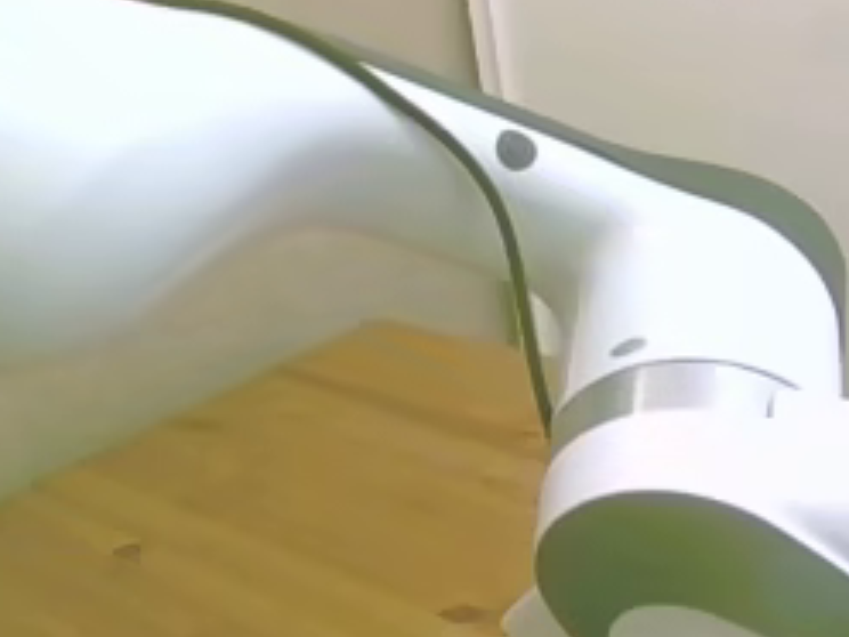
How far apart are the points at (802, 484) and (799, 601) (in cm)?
3.1
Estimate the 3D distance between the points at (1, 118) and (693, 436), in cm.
19.9
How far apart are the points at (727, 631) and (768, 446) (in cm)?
5.1
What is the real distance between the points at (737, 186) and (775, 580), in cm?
14.4
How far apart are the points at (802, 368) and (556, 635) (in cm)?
18.7
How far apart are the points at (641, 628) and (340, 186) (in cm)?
16.3
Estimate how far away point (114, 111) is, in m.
0.33
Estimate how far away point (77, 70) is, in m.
0.33
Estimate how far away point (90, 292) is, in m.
0.34
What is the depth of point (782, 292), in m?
0.43
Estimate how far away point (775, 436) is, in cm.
38.0
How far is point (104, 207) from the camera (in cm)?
32.8
